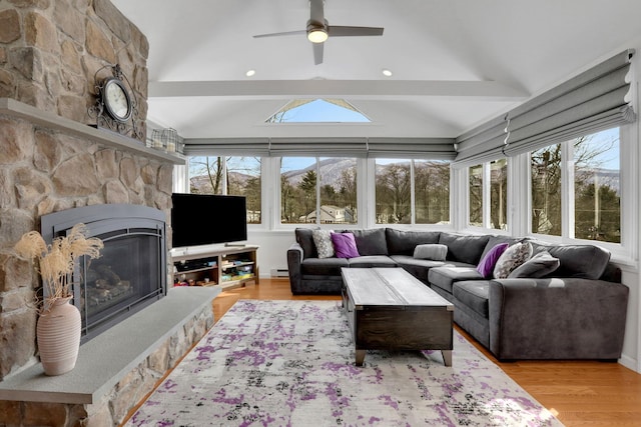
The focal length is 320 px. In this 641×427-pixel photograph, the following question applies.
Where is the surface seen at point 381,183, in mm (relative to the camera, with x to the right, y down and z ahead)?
(1033, -512, 5496)

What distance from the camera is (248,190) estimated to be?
5.45m

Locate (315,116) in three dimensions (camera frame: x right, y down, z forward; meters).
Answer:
(-0.07, -1.60, 5.30)

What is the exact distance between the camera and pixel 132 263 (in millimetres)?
2363

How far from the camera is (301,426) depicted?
65.9 inches

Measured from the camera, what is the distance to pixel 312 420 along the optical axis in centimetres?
172

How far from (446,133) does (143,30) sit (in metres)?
4.35

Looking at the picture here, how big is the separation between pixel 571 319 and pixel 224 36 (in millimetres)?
3920

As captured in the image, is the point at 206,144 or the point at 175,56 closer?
the point at 175,56

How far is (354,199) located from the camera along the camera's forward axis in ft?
18.0

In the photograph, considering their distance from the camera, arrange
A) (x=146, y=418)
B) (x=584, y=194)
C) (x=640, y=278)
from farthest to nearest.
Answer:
(x=584, y=194) → (x=640, y=278) → (x=146, y=418)

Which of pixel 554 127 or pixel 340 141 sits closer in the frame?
pixel 554 127

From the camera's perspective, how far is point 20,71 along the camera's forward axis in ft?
4.99

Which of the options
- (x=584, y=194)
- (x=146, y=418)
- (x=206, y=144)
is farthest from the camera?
(x=206, y=144)

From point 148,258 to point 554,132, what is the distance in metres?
3.81

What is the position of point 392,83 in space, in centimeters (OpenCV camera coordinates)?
(79, -143, 354)

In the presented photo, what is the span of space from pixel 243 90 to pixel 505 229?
3.74 meters

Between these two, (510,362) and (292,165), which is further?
(292,165)

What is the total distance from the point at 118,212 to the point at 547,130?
381 cm

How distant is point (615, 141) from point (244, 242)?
4.63 metres

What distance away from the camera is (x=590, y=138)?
2.98 meters

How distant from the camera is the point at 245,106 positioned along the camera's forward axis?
5.09 metres

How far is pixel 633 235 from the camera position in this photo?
2398mm
